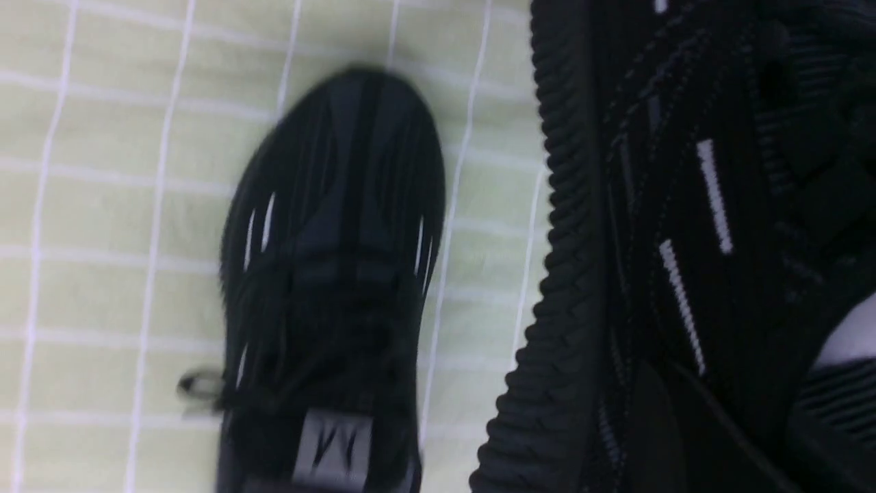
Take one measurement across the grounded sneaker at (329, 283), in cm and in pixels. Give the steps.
Physical size ≈ 9.7 cm
Endpoints: (219, 273), (426, 292)
Size in the image = √((426 − 219)² + (292 − 273)²) = 208 px
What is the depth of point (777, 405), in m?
0.094
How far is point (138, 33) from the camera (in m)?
0.291
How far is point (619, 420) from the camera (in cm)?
11.2
